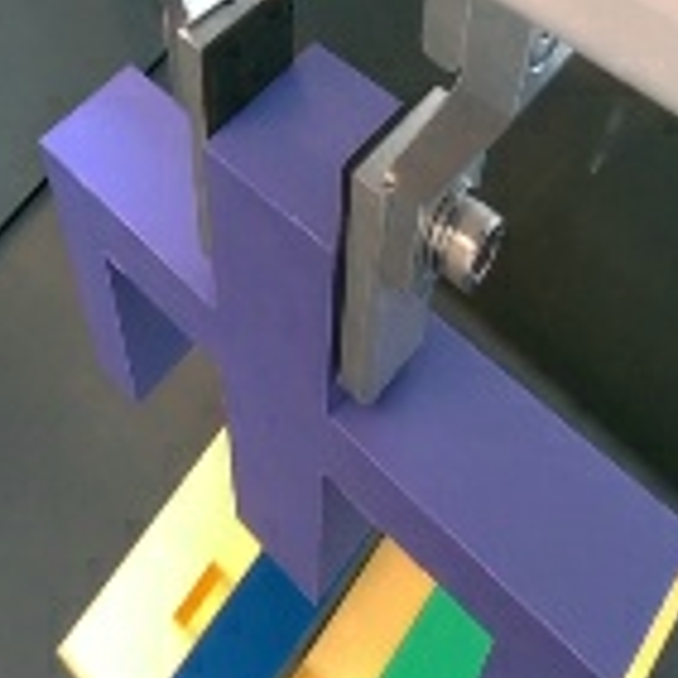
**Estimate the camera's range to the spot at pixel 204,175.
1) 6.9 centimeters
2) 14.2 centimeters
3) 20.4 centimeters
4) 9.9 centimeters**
2) 14.2 centimeters

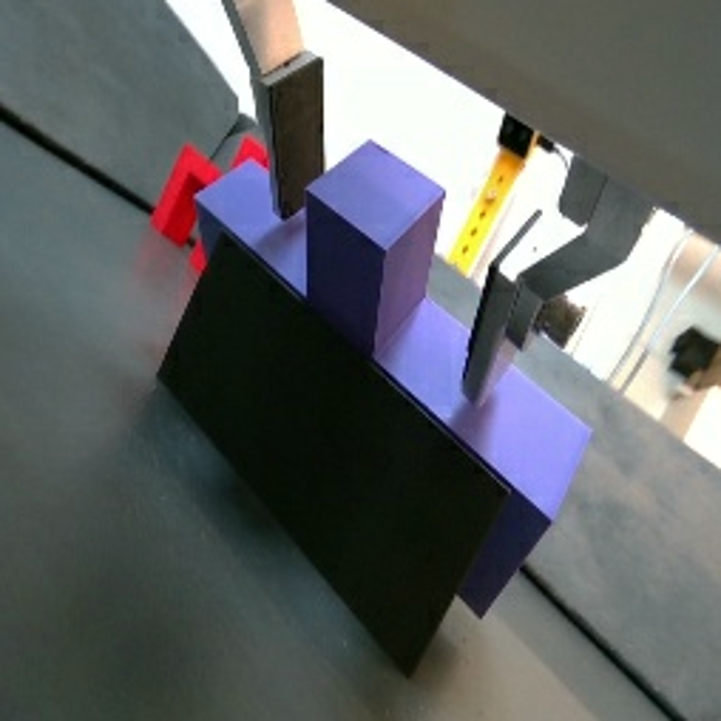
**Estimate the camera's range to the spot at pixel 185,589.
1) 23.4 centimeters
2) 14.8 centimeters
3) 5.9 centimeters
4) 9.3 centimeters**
4) 9.3 centimeters

